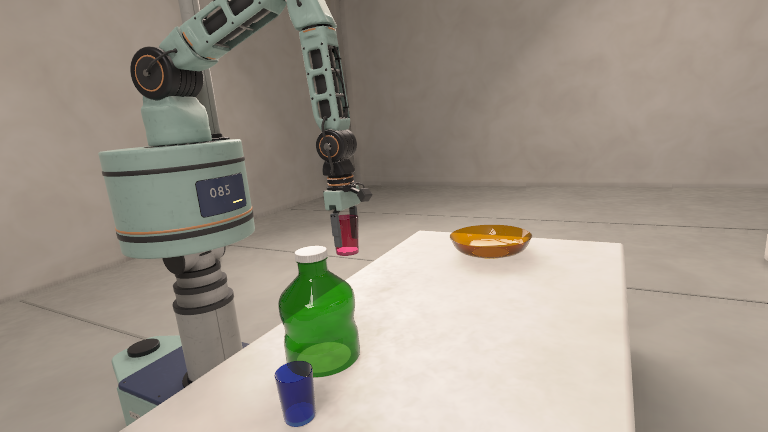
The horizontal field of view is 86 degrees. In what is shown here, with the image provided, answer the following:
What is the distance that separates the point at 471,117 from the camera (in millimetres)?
5187

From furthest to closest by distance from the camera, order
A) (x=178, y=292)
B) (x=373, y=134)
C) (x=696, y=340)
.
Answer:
(x=373, y=134) > (x=696, y=340) > (x=178, y=292)

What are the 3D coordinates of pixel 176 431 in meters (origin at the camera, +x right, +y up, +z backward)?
(-0.382, -0.396, -0.760)

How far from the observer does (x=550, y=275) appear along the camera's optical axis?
1319 mm

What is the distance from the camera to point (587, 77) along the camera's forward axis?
4490 mm

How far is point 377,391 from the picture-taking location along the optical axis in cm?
82.6

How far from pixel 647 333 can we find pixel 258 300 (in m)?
1.914

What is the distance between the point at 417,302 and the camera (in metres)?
1.205

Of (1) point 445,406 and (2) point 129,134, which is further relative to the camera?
(2) point 129,134

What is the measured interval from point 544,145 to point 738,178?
1850 millimetres

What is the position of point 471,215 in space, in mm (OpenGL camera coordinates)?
(821, 5, -3878)

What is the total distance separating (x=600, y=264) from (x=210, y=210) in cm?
121.3

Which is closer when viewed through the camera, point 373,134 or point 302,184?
point 302,184

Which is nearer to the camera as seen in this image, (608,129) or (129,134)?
(129,134)

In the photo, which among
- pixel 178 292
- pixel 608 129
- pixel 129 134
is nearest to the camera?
pixel 178 292

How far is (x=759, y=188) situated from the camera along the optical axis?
4.012 metres

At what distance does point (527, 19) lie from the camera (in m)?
4.631

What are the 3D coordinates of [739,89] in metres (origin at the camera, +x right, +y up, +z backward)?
(3.374, 1.201, -3.925)

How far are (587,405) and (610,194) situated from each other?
4086 mm

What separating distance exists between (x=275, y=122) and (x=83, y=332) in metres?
3.074

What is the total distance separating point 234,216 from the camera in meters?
1.071

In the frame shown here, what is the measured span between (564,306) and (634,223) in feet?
8.450

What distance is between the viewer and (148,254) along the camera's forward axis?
99.2 cm
